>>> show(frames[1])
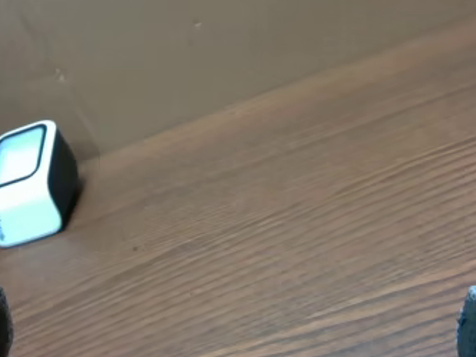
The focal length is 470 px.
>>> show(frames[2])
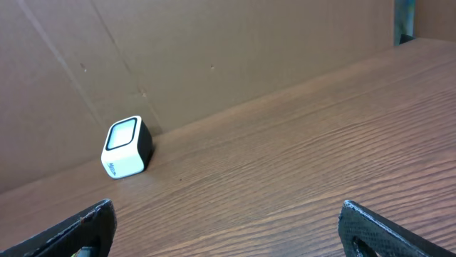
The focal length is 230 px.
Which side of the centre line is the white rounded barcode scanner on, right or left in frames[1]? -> left
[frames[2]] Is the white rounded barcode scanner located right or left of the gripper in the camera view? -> left
